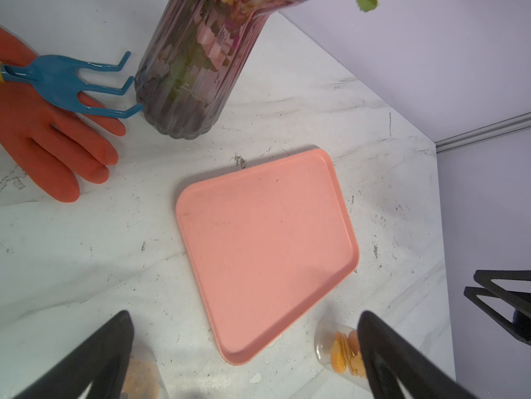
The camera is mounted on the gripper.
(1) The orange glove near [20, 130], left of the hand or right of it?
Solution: left
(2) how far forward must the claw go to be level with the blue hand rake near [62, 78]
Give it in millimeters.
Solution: approx. 189 mm
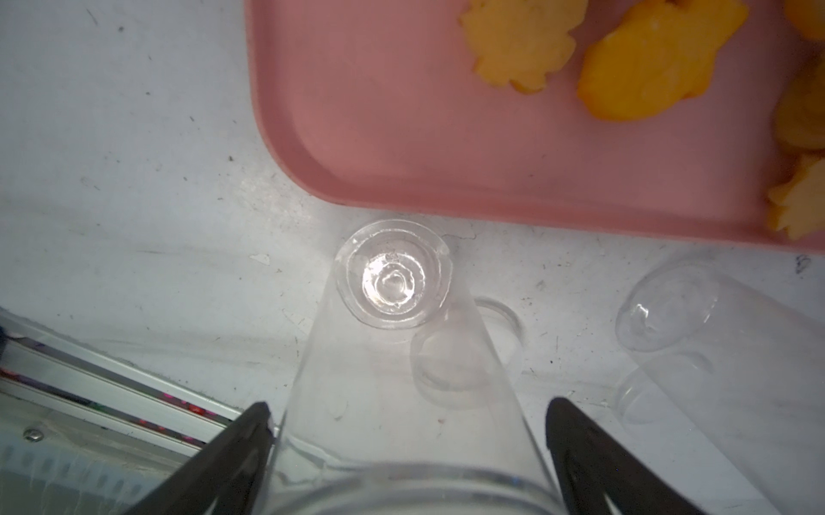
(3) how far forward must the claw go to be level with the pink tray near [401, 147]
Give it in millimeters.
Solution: approx. 67 mm
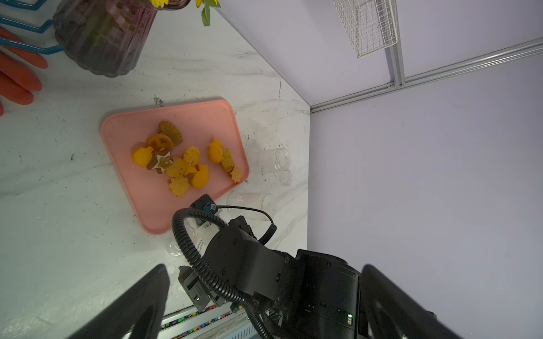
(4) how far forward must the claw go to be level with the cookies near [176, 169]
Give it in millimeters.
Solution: approx. 290 mm
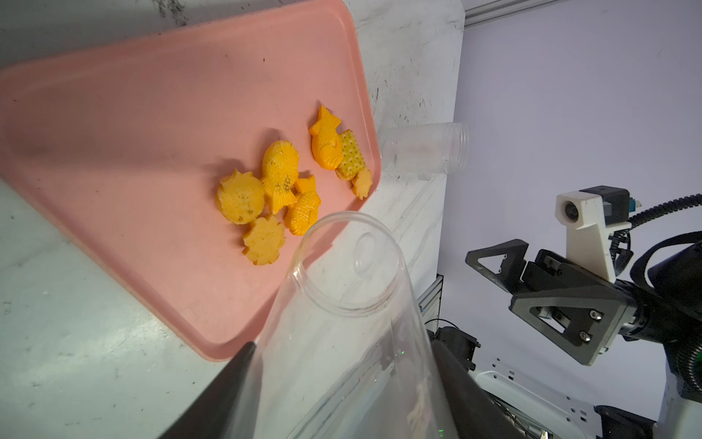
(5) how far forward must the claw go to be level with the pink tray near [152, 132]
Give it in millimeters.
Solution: approx. 102 mm
